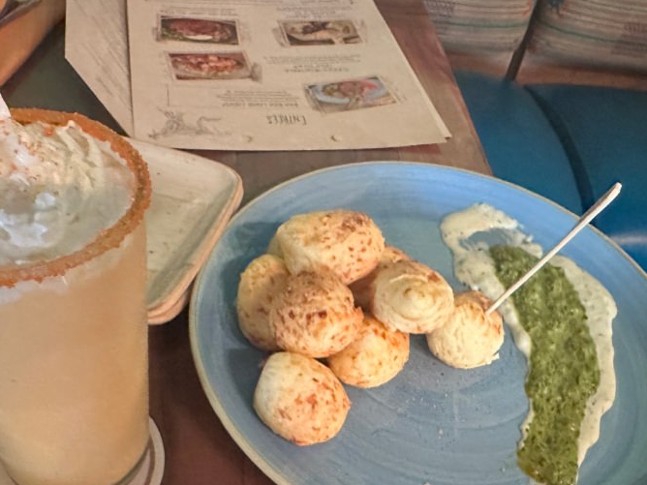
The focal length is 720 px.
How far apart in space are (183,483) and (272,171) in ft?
1.19

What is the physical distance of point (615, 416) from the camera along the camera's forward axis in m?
0.61

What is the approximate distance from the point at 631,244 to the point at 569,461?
2.44 feet

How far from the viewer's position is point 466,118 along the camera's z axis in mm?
892

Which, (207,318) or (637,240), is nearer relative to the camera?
(207,318)

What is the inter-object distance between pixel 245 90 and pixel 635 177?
752 millimetres

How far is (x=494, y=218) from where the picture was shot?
2.53 ft

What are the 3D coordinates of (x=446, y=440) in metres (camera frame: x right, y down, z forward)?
(0.10, 0.15, 0.56)

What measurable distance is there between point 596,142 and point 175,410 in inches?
40.8

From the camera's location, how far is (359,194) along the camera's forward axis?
750 millimetres

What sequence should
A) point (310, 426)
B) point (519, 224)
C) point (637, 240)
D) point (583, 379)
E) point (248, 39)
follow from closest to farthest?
point (310, 426) < point (583, 379) < point (519, 224) < point (248, 39) < point (637, 240)

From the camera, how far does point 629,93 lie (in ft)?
4.84

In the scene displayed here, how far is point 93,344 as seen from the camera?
37 cm

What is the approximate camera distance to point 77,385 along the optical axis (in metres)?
0.38

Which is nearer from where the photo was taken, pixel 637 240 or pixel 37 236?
pixel 37 236

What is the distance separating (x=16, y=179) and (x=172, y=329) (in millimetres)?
274

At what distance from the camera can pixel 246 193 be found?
28.8 inches

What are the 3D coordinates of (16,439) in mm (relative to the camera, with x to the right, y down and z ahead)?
(-177, 113, 410)

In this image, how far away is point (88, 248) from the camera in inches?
12.3

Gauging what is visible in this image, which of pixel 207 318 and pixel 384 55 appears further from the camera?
pixel 384 55

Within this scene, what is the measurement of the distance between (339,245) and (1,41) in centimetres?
48

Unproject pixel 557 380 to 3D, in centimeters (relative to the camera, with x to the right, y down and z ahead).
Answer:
(20, 12, 63)

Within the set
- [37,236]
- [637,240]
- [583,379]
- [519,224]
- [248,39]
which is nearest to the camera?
[37,236]
